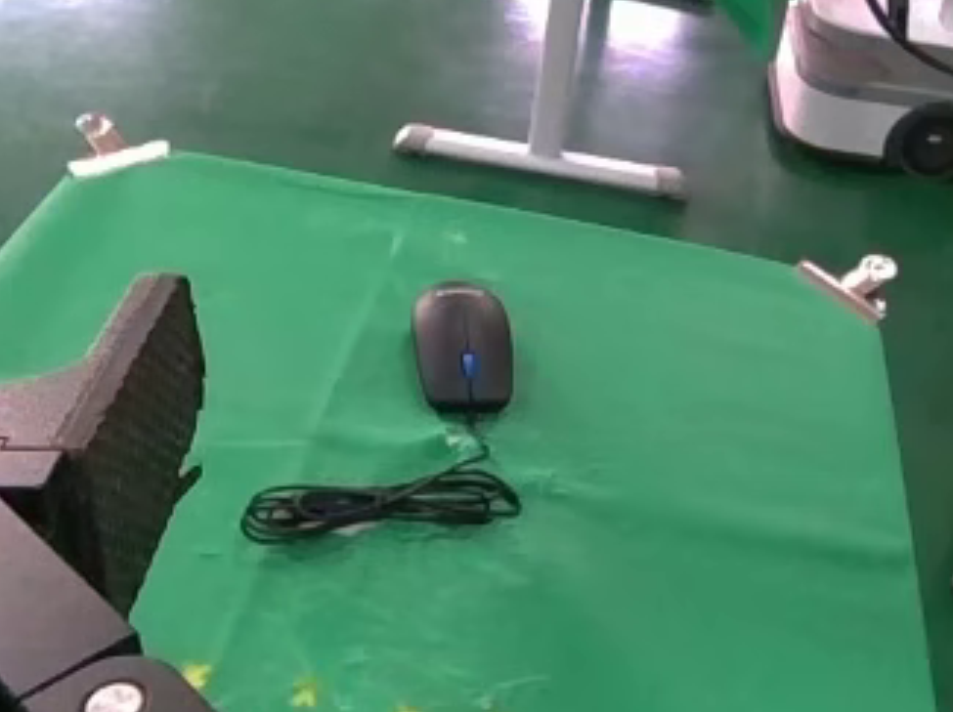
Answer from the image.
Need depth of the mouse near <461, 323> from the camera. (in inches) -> 29.9in
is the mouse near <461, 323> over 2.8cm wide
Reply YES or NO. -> YES
